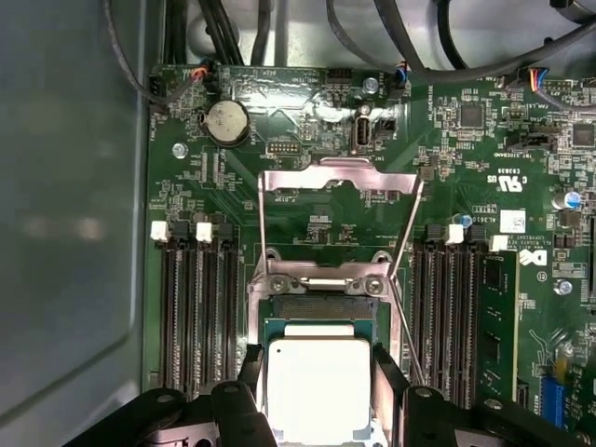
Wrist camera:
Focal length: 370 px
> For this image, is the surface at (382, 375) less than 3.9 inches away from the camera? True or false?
false
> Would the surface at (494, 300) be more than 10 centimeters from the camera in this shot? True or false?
true
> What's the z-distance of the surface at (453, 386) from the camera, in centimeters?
~18.2 centimeters
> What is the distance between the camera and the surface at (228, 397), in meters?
~0.100 meters
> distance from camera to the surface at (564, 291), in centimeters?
~18.4 centimeters
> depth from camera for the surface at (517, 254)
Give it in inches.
~6.0 inches
